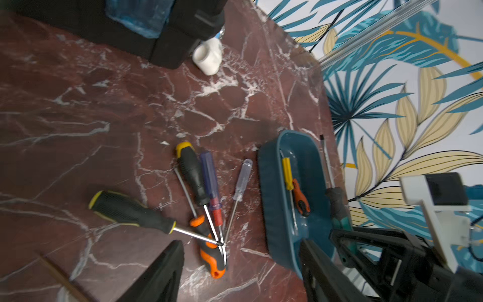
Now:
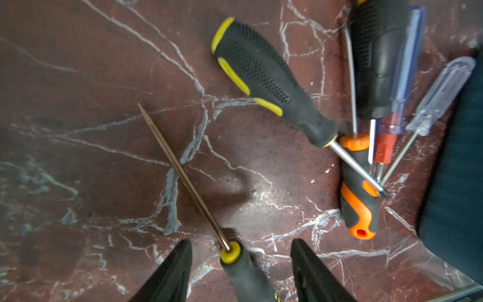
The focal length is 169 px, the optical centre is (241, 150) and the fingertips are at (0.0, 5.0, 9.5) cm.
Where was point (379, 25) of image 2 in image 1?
[187, 167]
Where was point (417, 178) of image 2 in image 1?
[255, 222]
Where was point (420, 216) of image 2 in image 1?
[267, 245]
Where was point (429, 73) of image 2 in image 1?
[236, 168]
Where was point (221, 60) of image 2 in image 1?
[95, 212]
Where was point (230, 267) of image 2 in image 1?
out of view
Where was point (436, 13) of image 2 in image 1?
[227, 143]
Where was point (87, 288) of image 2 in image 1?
out of view
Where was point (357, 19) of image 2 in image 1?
[179, 164]
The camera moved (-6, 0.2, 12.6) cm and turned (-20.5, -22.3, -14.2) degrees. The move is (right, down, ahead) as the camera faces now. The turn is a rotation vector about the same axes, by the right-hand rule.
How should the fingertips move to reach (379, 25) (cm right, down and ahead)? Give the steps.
Same point in image 1: (187, 167)
Lens distortion: small
Corrected for the turn = (187, 167) rotated by (20.5, 22.3, 14.2) degrees = (259, 100)
Parallax in x = 259 - 379 = -120 px
Pixels from centre = 259 - 241 = 18 px
Depth = (focal length * move right - pixels from centre * move ahead) / parallax = (169 * (-6) - 18 * 12.6) / (-120) = (-1014 - 226.8) / (-120) = -1240.8 / (-120) = 10.3 cm
Right of the camera ≈ 8.5 cm
Down from the camera ≈ -7.1 cm
From the fingertips = (right, down, depth) - fingertips = (8.5, -7.1, 10.3) - (0.0, 5.0, 9.5) = (8.5, -12.1, 0.8) cm
Would the fingertips close on that exact spot? no
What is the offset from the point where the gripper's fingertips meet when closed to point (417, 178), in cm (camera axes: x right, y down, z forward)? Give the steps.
Same point in image 1: (255, 222)
Lens distortion: small
Corrected for the turn = (255, 222) rotated by (20.5, 22.3, 14.2) degrees = (311, 170)
Parallax in x = 311 - 417 = -106 px
Pixels from centre = 311 - 241 = 70 px
Depth = (focal length * move right - pixels from centre * move ahead) / parallax = (169 * (-6) - 70 * 12.6) / (-106) = (-1014 - 882) / (-106) = -1896 / (-106) = 17.9 cm
Right of the camera ≈ 18.8 cm
Down from the camera ≈ 2.8 cm
From the fingertips = (right, down, depth) - fingertips = (18.8, 2.8, 17.9) - (0.0, 5.0, 9.5) = (18.8, -2.2, 8.4) cm
Would the fingertips close on that exact spot? no
